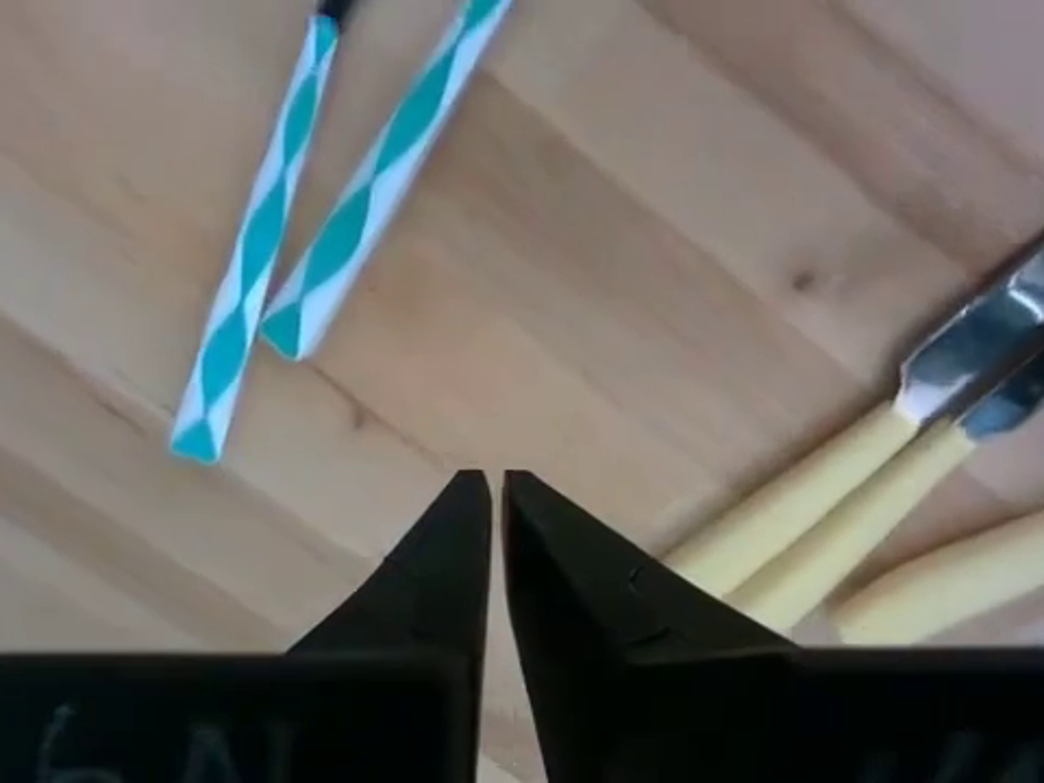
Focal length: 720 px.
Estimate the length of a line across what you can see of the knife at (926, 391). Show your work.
Real span ~ 1.7 cm
Endpoints: (903, 364), (946, 414)
Span in the image = sqrt((946 - 903)**2 + (414 - 364)**2) = 66 px
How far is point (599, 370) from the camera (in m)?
0.193
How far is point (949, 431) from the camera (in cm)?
18.1
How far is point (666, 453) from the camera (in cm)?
20.0
